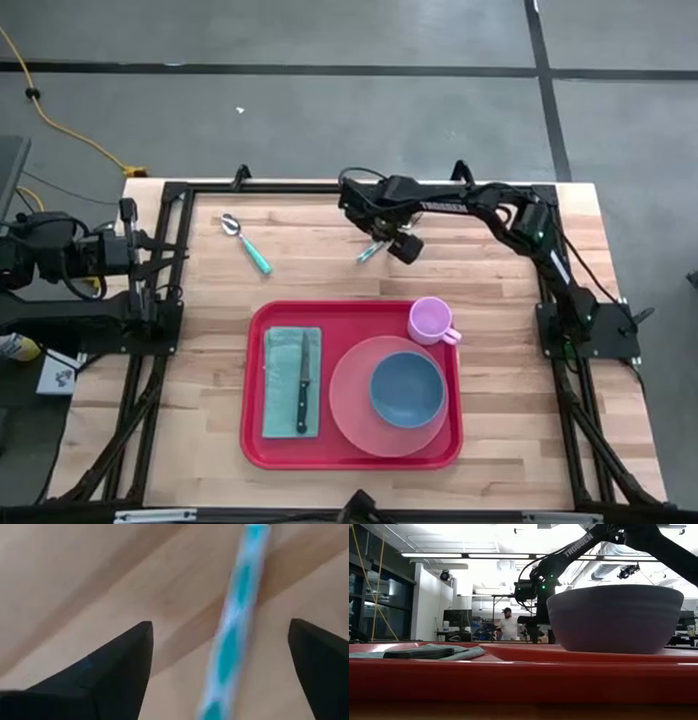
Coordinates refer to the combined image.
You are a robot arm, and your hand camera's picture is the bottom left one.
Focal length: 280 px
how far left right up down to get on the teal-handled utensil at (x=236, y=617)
right by 0.6cm / up by 0.5cm
